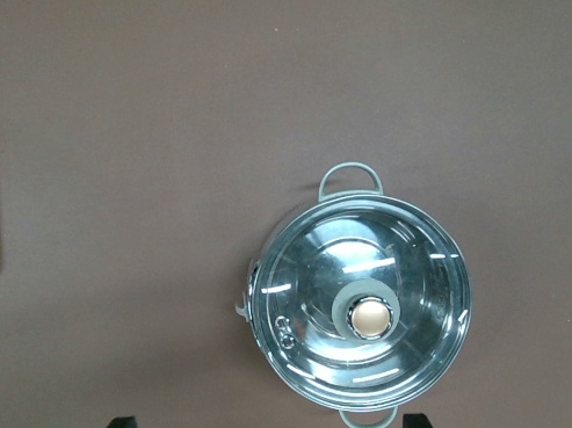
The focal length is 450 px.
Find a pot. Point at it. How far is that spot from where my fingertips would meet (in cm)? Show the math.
Where the fingertips would meet: at (271, 422), depth ≈ 16.4 cm
Pot: at (356, 309), depth ≈ 44.5 cm
Forward = object depth - fingertip depth = 44.5 - 16.4 = 28.1 cm
Right of the fingertips ≈ 6.6 cm
Down from the fingertips ≈ -1.1 cm
Distance = sqrt(forward^2 + right^2 + down^2) = sqrt(28.1^2 + 6.6^2 + (-1.1)^2) = 28.9 cm
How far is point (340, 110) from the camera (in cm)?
59.3
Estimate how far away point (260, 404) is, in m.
0.636
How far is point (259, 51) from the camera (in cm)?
58.3
